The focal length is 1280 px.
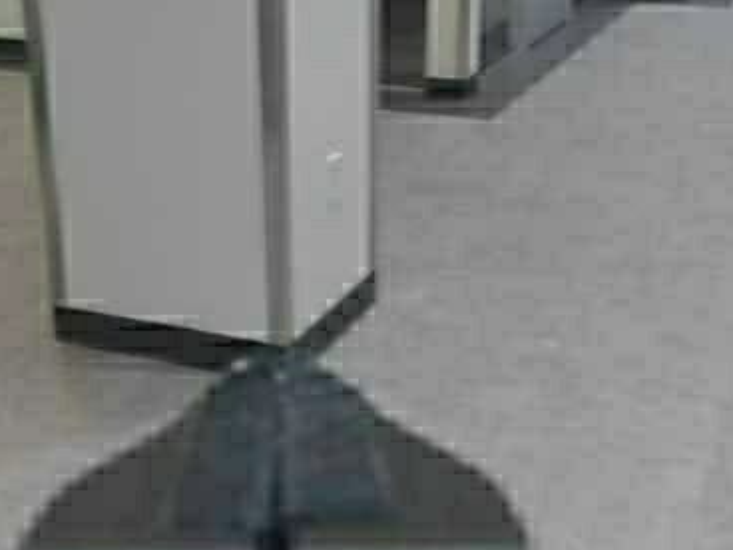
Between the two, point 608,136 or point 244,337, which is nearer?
point 244,337

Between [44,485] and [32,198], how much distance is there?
151.3 cm

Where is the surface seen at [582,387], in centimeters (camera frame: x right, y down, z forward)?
(40.4, 21.2, 243.8)

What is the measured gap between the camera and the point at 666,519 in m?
2.02

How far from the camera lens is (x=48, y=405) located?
2.35 m

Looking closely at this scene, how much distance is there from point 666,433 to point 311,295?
0.70 meters

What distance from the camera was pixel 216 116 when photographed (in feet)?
7.58

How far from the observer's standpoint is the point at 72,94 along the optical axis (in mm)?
2408

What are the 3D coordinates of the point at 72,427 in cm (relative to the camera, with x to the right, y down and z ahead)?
(-52.0, 27.0, 227.5)

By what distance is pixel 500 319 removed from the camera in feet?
8.94

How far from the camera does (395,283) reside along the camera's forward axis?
2.91 metres

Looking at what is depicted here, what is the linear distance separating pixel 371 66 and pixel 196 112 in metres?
0.44

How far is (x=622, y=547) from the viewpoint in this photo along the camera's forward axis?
194.8cm

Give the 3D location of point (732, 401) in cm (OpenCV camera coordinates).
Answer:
(67.4, 23.4, 240.2)

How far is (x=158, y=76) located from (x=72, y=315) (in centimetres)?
54.2

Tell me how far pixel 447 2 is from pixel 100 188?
2.09 m

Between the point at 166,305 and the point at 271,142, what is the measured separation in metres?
0.41

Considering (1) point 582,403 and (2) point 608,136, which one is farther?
(2) point 608,136

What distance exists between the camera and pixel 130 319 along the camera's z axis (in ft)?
8.28

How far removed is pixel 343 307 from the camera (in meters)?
2.62
